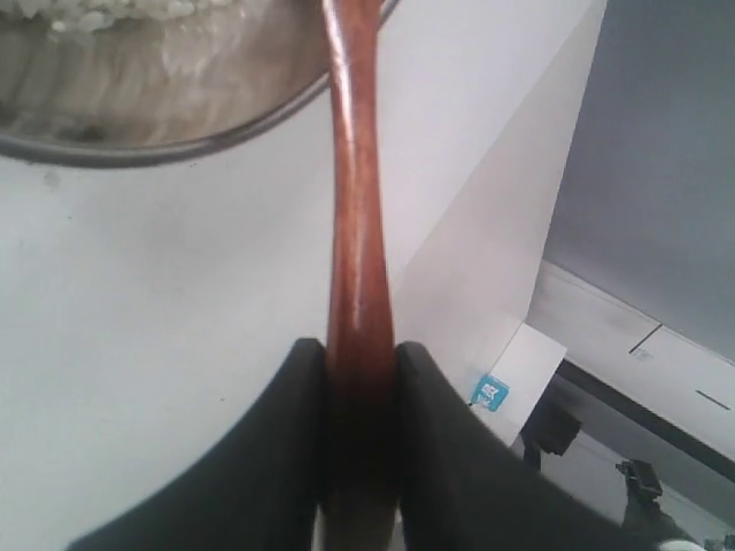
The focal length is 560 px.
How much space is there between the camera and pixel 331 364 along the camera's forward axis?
103 millimetres

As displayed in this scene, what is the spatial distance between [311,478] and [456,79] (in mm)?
328

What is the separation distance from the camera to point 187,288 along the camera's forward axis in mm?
236

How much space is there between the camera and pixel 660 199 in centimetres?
134.0

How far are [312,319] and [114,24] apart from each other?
217 mm

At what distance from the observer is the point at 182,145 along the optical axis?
200 mm

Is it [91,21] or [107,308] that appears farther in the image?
[107,308]

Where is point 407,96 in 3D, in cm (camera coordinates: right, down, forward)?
(2.3, -8.8, 32.4)

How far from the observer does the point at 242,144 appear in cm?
22.6

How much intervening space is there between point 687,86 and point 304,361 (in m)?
1.092

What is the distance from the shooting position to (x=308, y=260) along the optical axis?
31.0 cm

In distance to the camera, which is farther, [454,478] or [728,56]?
[728,56]

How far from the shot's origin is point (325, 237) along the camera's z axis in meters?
0.314

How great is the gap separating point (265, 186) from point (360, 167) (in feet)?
0.506

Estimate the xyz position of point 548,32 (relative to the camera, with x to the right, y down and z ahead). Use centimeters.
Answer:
(15.6, -18.6, 48.8)

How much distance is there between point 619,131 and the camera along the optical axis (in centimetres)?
118.9

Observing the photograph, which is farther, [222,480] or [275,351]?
[275,351]
